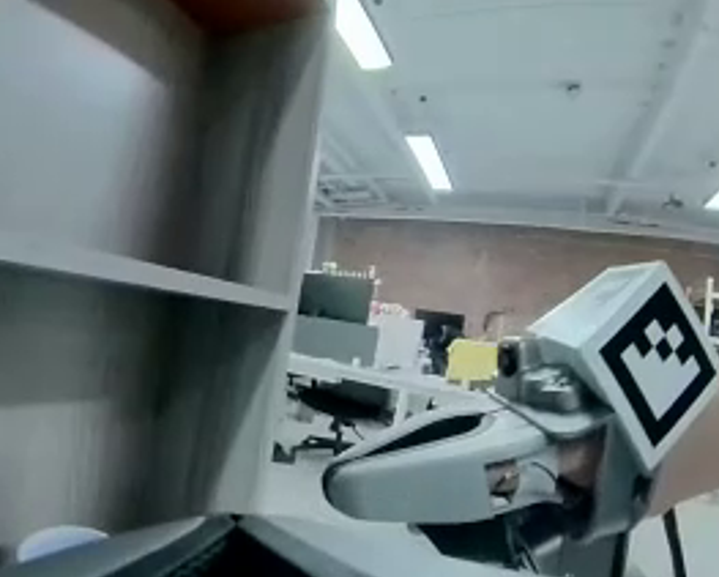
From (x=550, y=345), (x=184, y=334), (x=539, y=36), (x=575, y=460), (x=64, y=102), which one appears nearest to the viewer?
(x=575, y=460)

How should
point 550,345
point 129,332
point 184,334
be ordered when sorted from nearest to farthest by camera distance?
point 550,345 → point 129,332 → point 184,334

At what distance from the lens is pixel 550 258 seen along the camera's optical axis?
4.46 meters

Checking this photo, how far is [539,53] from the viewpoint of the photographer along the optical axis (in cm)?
256.5

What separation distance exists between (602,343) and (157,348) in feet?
1.12

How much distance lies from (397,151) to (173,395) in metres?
4.16

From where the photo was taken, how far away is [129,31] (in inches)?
11.21

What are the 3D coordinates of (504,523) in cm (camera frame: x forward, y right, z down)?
(21.0, 8.4, 12.4)

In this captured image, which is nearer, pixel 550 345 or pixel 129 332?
pixel 550 345

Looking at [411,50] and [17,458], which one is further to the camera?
[411,50]

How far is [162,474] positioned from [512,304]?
4.51m

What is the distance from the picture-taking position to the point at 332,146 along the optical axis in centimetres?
420.0

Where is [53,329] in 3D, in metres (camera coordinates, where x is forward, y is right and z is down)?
(0.248, -0.223, 0.029)

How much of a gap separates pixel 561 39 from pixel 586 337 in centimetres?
296.4

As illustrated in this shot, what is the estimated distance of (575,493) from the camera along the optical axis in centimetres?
18.4

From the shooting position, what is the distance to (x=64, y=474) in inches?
10.24

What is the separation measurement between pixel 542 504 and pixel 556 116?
3678mm

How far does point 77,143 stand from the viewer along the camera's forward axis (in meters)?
0.25

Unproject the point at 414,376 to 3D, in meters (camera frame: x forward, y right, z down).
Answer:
(2.322, 0.312, 0.479)

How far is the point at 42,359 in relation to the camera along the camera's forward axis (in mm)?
241

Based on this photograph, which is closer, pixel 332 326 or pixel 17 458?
pixel 17 458

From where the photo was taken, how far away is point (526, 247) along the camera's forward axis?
4.53m

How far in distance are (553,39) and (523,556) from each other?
9.823 feet
